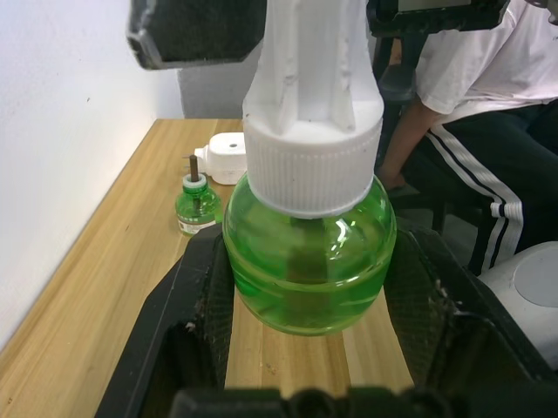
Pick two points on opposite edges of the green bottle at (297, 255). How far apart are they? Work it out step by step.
True span ≈ 3.6 cm
Endpoints: (229, 253), (390, 258)
Span in pixels = √((390 − 229)² + (258 − 253)²) = 161 px
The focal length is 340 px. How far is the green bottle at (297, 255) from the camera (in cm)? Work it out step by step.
Distance from the camera = focal length × true span ÷ span in pixels = 340 × 3.6 ÷ 161 = 7.6 cm
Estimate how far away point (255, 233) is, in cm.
7.1
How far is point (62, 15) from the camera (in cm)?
37.0
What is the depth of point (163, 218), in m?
0.392
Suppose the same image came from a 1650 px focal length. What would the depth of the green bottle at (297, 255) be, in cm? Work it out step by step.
Distance from the camera = focal length × true span ÷ span in pixels = 1650 × 3.6 ÷ 161 = 36.9 cm
